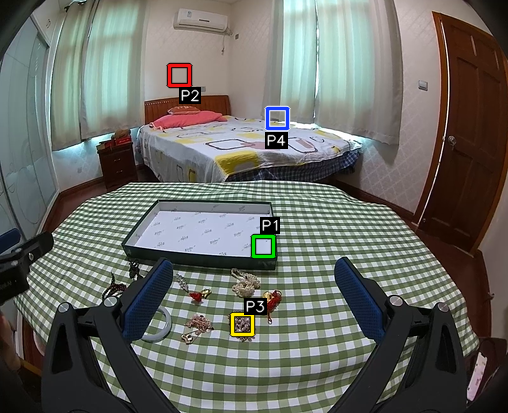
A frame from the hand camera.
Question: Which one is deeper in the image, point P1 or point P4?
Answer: Point P4.

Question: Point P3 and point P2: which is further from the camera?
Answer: Point P2.

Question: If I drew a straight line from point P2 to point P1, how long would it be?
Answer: 2.910 metres.

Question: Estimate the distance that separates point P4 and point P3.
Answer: 2.277 metres.

